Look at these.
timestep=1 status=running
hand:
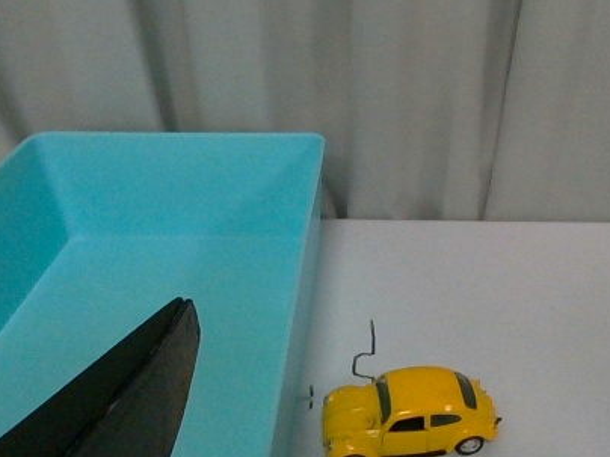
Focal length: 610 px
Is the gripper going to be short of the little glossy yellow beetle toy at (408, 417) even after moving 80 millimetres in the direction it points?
Yep
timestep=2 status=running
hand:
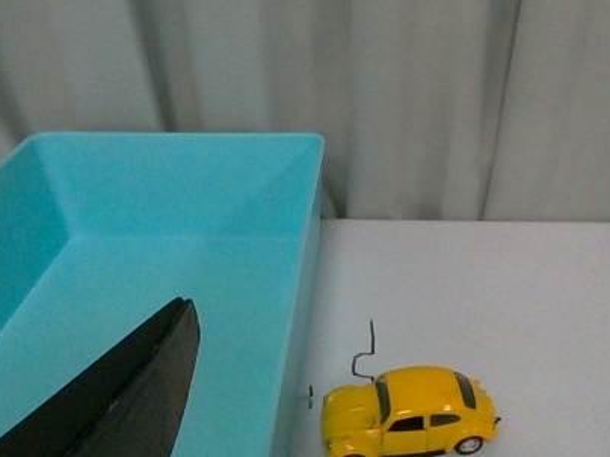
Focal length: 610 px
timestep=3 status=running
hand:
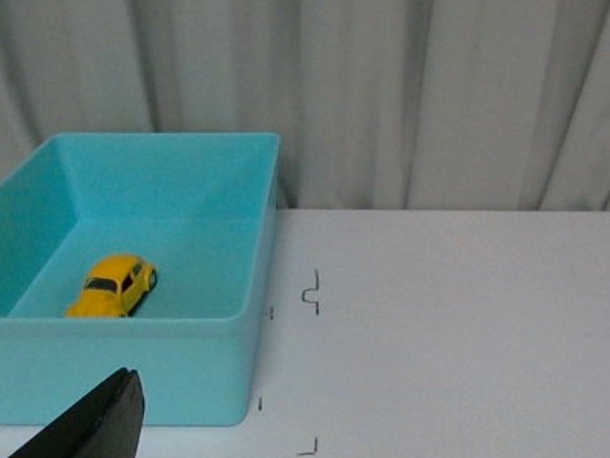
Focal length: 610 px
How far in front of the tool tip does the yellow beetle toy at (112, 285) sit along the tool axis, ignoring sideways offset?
The forward offset of the yellow beetle toy at (112, 285) from the gripper's fingertips along the gripper's pointing direction is 331 millimetres.
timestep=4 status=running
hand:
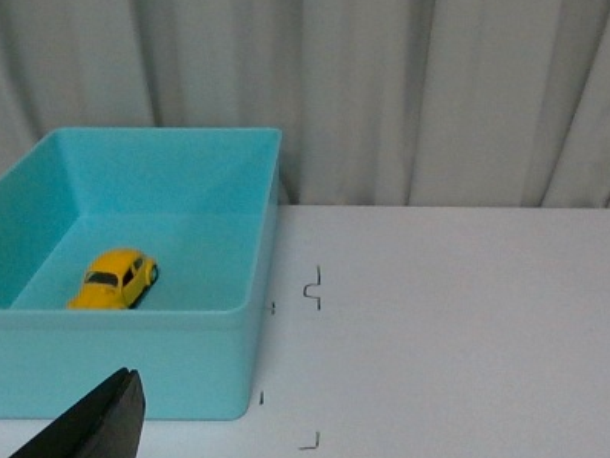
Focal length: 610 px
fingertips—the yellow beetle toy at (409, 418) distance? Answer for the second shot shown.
The gap from the gripper tips to the yellow beetle toy at (409, 418) is around 265 millimetres.
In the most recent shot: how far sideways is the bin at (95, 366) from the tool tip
The side offset from the fingertips to the bin at (95, 366) works out to 153 millimetres to the left.
